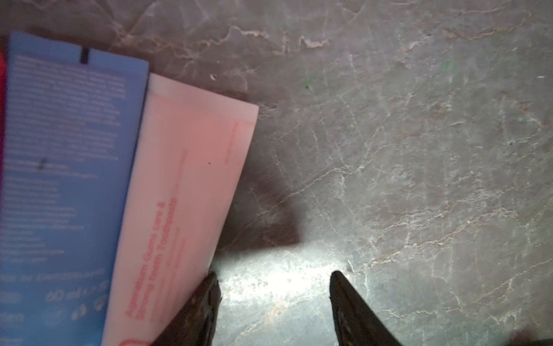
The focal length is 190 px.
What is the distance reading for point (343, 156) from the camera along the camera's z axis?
0.368 ft

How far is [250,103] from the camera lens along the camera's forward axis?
0.316 ft

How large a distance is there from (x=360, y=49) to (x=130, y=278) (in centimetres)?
15.2

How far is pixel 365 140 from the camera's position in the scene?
0.374ft

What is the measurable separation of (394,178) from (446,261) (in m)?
0.08

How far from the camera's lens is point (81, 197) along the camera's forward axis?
0.238 ft

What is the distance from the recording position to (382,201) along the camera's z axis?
0.399ft

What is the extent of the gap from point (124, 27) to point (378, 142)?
0.14 m

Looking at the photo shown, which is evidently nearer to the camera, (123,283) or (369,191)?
(123,283)

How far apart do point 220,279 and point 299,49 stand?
12.1 centimetres

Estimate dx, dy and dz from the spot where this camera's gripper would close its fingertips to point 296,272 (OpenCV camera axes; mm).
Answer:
(13, 6, 20)

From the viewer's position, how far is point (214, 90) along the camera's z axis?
9.3cm

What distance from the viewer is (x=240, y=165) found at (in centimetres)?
9.6

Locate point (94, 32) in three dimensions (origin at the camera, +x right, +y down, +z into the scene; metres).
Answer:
(-0.076, -0.055, 0.081)

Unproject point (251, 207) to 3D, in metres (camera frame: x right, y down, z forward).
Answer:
(-0.012, 0.018, 0.104)

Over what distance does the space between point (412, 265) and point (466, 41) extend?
0.14 metres

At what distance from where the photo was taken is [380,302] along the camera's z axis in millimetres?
131

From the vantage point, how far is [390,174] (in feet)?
0.40

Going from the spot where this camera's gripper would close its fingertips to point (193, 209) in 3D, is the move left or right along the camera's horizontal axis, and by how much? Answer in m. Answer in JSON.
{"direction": "left", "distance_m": 0.037}

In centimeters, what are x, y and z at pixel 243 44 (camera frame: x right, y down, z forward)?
(-1.5, -5.8, 9.4)

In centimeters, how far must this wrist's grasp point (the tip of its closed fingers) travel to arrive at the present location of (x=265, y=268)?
1.6

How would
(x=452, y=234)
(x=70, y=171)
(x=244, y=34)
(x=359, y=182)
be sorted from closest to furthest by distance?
(x=70, y=171)
(x=244, y=34)
(x=359, y=182)
(x=452, y=234)

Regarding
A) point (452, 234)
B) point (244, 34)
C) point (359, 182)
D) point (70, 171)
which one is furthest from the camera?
point (452, 234)

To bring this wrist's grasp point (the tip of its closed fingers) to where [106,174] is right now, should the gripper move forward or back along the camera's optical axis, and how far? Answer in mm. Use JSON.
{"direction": "back", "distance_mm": 19}

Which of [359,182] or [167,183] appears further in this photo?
[359,182]

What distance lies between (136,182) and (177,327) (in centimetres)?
5.3

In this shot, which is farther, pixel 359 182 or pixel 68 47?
pixel 359 182
